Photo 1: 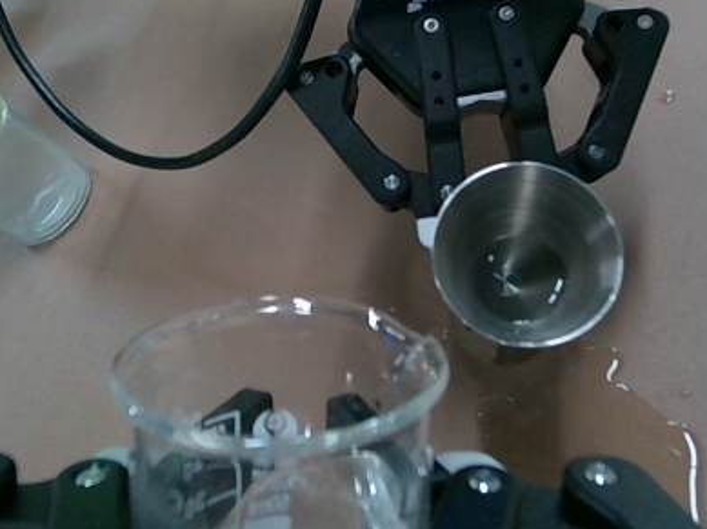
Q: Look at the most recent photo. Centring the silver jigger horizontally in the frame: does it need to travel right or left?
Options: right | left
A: left
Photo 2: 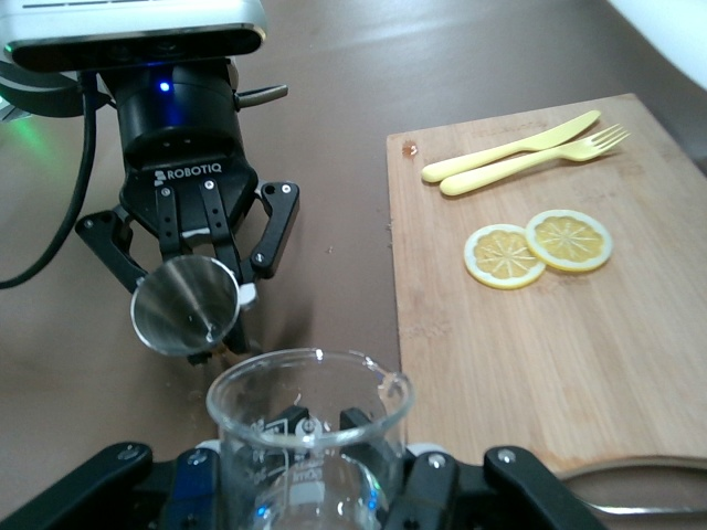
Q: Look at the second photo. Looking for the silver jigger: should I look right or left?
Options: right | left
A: left
